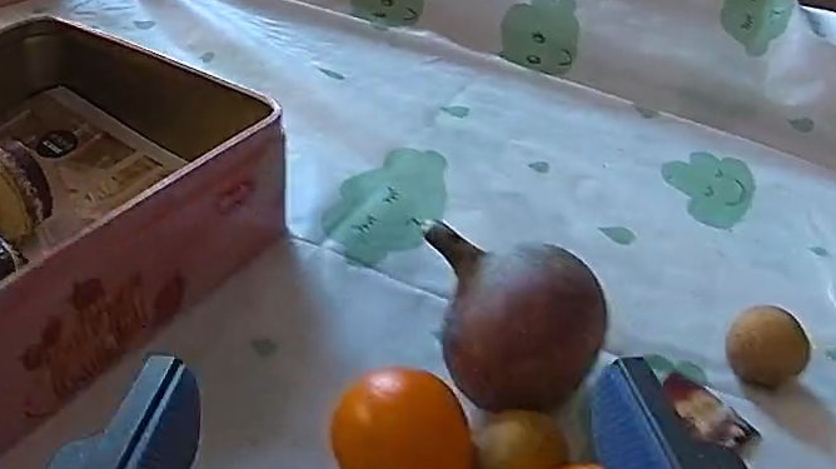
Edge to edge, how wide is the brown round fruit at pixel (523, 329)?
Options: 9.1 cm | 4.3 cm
4.3 cm
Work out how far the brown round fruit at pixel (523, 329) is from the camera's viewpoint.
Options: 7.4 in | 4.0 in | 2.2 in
7.4 in
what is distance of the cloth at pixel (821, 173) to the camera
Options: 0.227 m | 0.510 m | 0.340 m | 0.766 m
0.340 m
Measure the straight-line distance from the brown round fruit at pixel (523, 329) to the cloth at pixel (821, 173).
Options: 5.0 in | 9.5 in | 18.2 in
9.5 in
